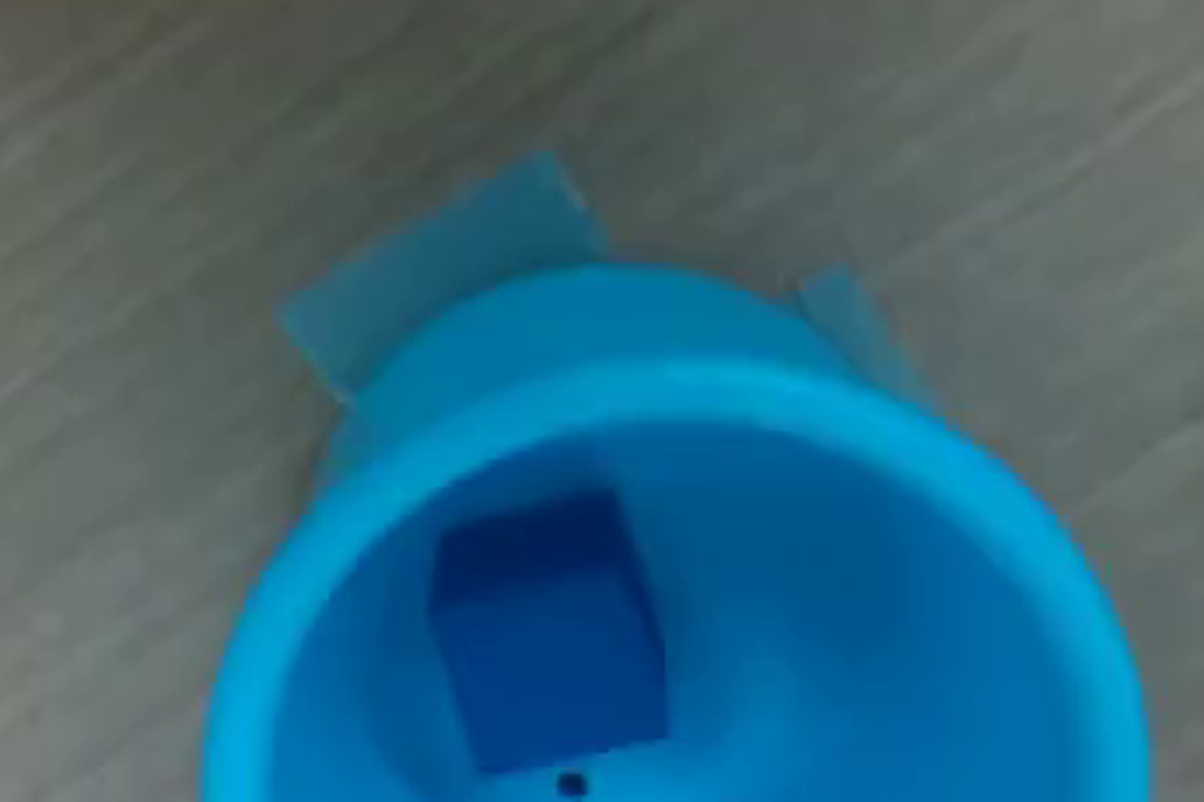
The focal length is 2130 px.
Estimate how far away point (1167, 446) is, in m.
0.29
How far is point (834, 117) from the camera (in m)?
0.28
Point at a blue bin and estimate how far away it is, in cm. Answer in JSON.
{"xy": [894, 642], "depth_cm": 28.1}
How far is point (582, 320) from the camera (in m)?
0.25
